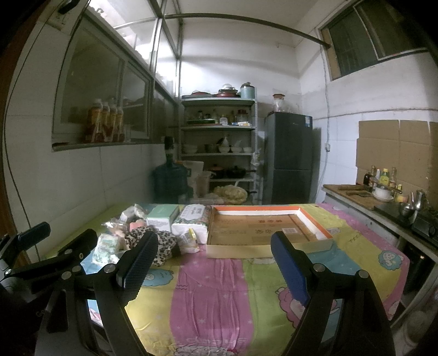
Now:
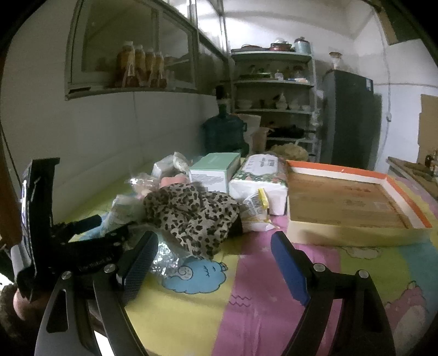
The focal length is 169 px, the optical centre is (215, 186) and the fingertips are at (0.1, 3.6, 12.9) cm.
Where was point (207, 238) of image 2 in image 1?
[160, 254]
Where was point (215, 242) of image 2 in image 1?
[164, 255]
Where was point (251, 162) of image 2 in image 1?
[185, 211]
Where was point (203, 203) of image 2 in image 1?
[156, 237]
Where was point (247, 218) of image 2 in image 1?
[182, 245]
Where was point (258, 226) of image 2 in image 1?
[189, 249]
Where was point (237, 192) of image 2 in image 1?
[176, 231]
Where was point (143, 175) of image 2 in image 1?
[115, 219]
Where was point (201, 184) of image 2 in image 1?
[154, 227]
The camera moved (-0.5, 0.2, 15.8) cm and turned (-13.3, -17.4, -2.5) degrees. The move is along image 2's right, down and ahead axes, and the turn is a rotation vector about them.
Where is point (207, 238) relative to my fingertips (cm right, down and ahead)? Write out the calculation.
In image 1: (160, 254)
Lens distortion: too large to triangulate
Depth ≈ 15.0 cm
Right of the camera ≈ -0.8 cm
Down from the camera ≈ 4.8 cm
From the fingertips = (right, down, depth) - fingertips = (-0.8, 4.8, 15.0) - (0.1, 3.6, 12.9) = (-0.9, 1.2, 2.1) cm
Between the fingers? no
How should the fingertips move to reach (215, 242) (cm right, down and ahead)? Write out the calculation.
In image 1: (164, 255)
Lens distortion: too large to triangulate
Depth ≈ 14.9 cm
Right of the camera ≈ 0.0 cm
Down from the camera ≈ 5.1 cm
From the fingertips = (right, down, depth) - fingertips = (0.0, 5.1, 14.9) - (0.1, 3.6, 12.9) = (-0.1, 1.5, 2.0) cm
Between the fingers? no
